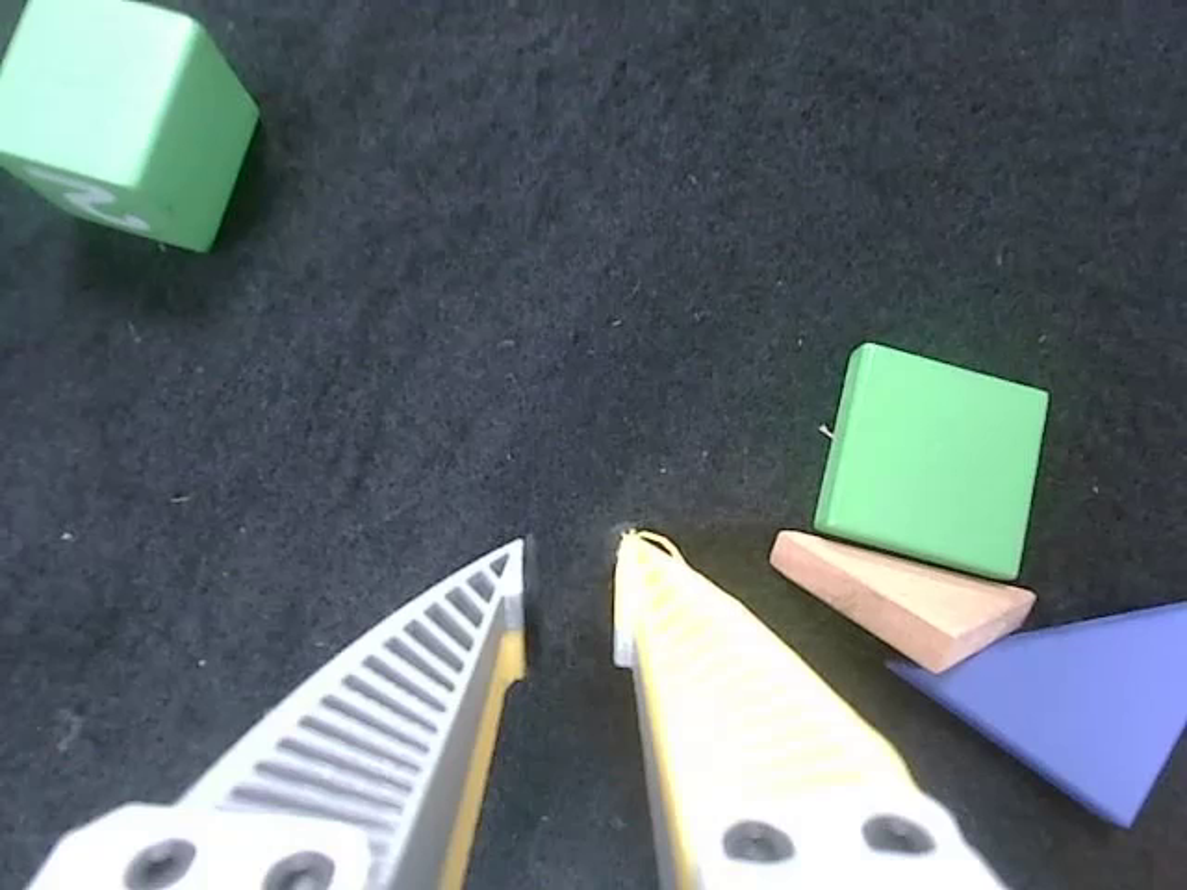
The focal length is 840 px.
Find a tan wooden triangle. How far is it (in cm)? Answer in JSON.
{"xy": [900, 597], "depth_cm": 13.9}
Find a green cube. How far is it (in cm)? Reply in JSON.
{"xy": [121, 121], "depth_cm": 12.6}
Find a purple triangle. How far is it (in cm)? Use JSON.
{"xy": [1085, 701], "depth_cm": 14.1}
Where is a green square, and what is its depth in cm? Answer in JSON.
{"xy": [931, 462], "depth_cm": 14.5}
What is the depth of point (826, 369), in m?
0.153
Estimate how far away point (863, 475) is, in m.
0.143
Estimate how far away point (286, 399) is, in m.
0.149
